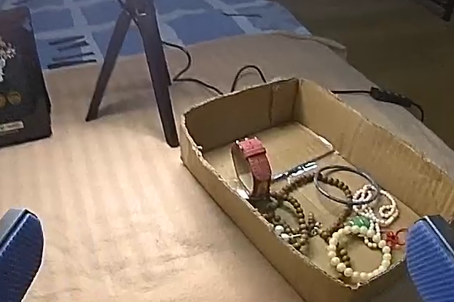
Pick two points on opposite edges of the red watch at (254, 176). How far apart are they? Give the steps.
Real span ≈ 5.9 cm
Edge pixels: (244, 138), (260, 198)
Span in pixels = √((260 - 244)² + (198 - 138)²) = 62 px
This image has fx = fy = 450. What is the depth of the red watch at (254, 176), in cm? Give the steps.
Distance = focal length × real span / span in pixels = 450 × 5.9 / 62 = 42.8 cm
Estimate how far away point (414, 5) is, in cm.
192.1
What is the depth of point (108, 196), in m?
0.441
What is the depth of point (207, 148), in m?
0.498
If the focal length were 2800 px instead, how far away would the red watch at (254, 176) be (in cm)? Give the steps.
Distance = focal length × real span / span in pixels = 2800 × 5.9 / 62 = 266.5 cm
